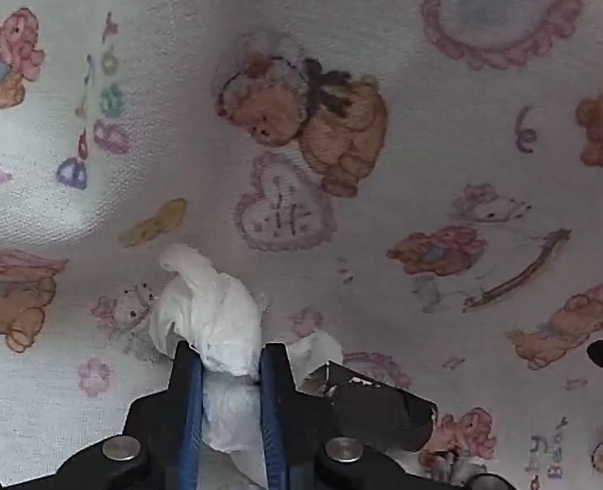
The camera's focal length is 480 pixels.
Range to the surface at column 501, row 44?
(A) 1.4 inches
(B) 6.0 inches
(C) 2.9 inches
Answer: (C) 2.9 inches
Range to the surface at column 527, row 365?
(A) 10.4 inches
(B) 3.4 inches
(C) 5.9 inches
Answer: (C) 5.9 inches
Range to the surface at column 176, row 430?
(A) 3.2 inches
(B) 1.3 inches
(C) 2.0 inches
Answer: (A) 3.2 inches
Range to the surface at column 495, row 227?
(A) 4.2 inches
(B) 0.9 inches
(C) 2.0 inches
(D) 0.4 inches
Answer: (A) 4.2 inches
